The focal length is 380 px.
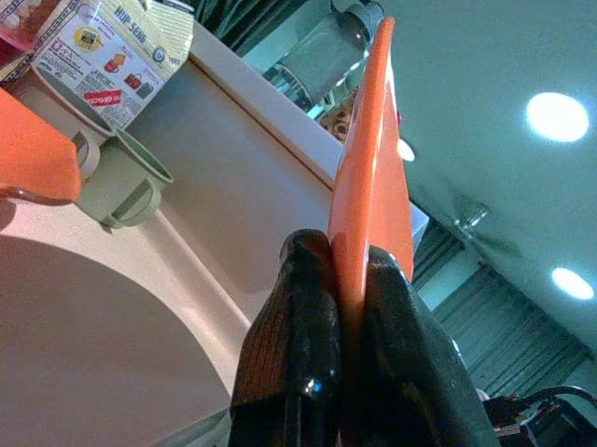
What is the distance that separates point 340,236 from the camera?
0.07m

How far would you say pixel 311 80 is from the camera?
64.4 centimetres

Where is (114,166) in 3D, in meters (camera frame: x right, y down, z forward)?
(-0.185, -0.057, 0.372)

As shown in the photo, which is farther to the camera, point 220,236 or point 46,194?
point 220,236

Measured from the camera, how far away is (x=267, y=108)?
44.0 centimetres

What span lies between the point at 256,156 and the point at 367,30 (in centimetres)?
36.2

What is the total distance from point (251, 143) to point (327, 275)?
0.41 metres

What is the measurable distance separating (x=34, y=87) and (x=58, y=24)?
0.264 feet

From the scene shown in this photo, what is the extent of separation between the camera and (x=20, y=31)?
1.123 ft

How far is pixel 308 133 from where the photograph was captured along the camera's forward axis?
421 mm

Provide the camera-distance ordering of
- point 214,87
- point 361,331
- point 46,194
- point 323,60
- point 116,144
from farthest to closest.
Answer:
point 323,60 > point 214,87 > point 116,144 > point 46,194 > point 361,331

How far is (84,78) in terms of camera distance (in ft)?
1.25

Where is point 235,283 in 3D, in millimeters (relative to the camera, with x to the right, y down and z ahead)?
(-74, 67, 425)

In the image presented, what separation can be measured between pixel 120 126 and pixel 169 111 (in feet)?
0.23

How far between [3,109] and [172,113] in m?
0.24

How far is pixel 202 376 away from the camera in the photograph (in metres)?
0.30

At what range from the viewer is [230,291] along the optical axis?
1.389 feet

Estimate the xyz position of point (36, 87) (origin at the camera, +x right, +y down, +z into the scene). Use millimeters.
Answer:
(-215, -112, 305)

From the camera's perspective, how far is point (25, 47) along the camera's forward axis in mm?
321

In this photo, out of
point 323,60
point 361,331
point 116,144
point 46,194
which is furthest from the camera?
point 323,60

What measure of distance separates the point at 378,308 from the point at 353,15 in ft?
2.30

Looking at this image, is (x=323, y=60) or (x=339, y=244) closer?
(x=339, y=244)

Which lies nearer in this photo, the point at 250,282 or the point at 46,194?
the point at 46,194
